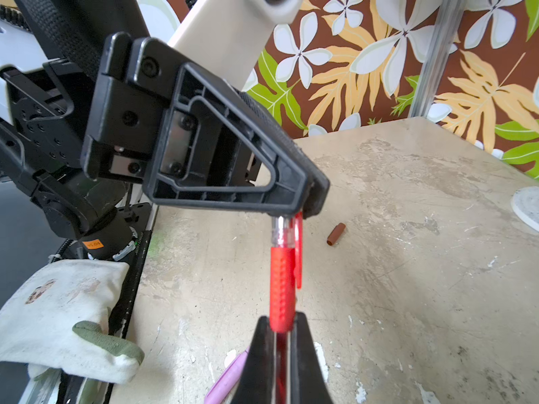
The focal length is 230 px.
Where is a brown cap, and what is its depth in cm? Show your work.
Position in the image: (337, 232)
Edge pixels: (328, 244), (343, 223)
Apparent span = sqrt((343 - 328)**2 + (244 - 223)**2) = 26 px
Actual span ~ 4.2 cm
Depth = focal length * actual span / apparent span = 230 * 4.2 / 26 = 37.2 cm
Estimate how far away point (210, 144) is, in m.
0.113
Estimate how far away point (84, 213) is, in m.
0.280
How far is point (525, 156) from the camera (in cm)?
45.9
